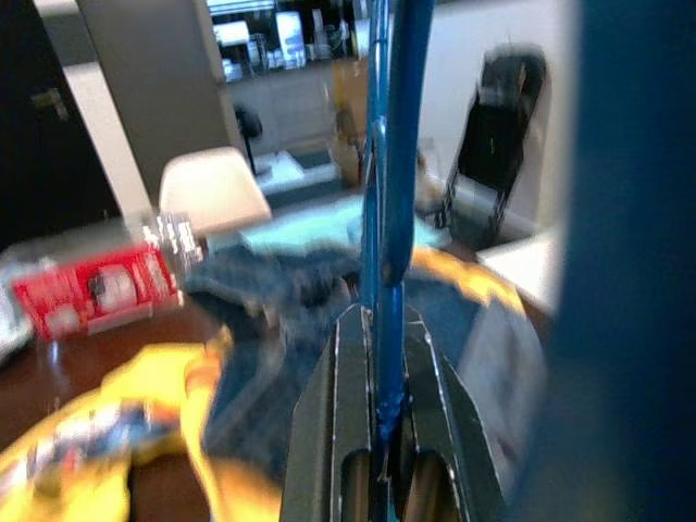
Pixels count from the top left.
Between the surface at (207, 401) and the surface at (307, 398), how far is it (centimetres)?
My estimate is 32.5cm.
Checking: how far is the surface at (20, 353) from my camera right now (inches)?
I'd say 21.4in.
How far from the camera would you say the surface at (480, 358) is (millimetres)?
Approximately 338mm.
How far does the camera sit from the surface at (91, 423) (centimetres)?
The surface at (91, 423) sits about 35.7cm away.
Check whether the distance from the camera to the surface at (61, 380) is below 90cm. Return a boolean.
true
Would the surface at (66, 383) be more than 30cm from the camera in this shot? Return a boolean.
true
